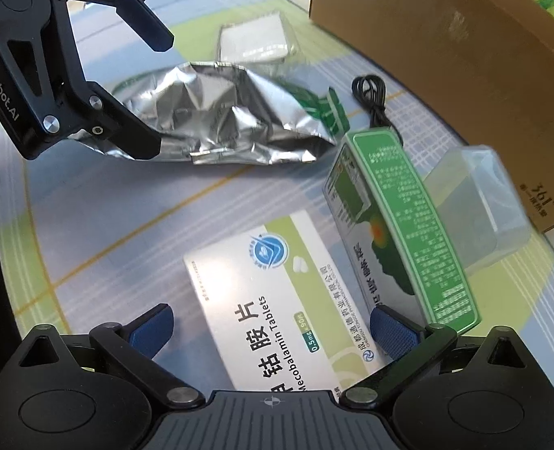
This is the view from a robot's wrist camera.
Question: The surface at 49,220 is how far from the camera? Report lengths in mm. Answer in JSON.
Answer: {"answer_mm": 175}

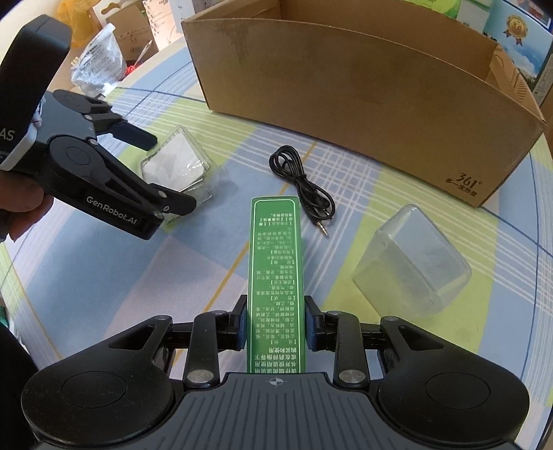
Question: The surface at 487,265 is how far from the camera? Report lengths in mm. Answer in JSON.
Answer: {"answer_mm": 187}

